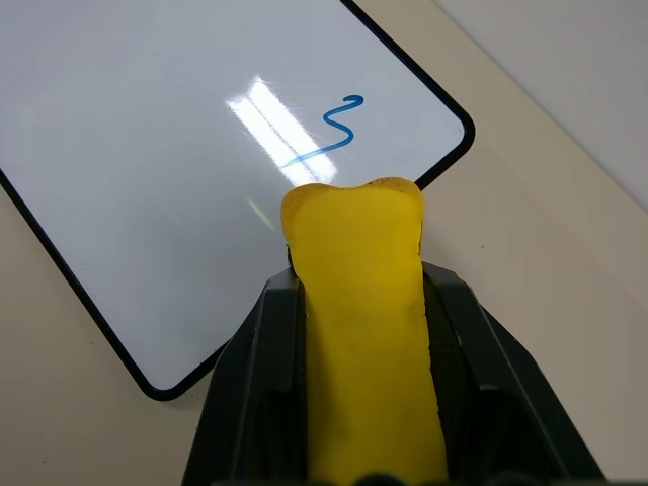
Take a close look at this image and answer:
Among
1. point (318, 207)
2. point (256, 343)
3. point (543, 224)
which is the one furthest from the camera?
point (543, 224)

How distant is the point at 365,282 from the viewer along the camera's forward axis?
0.272ft

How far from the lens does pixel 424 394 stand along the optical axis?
0.074 m

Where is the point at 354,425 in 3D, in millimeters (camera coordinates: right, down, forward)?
(7, 33, 71)

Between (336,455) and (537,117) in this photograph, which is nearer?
(336,455)

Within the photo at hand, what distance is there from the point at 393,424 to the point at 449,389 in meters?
0.012

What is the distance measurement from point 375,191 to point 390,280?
0.022m

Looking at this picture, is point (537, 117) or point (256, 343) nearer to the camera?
point (256, 343)

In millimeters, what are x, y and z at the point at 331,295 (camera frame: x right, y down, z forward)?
(3, 11, 82)

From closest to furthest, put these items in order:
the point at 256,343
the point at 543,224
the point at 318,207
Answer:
the point at 256,343
the point at 318,207
the point at 543,224

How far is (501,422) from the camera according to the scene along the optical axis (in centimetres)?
6.1

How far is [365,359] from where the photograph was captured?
0.076 metres

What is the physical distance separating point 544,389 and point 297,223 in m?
0.057

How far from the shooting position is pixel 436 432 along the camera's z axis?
71 millimetres

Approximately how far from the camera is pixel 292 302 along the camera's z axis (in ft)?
0.257

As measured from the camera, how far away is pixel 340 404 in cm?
7.3

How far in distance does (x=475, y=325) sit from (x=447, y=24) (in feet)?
0.894

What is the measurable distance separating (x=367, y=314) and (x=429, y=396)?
0.062 feet

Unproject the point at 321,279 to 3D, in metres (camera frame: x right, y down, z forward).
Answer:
(0.001, 0.008, 0.084)

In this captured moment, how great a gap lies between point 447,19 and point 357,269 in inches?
10.41

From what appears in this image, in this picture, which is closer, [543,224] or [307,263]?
[307,263]

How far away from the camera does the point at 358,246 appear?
86 mm

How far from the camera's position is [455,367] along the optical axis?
0.067 metres
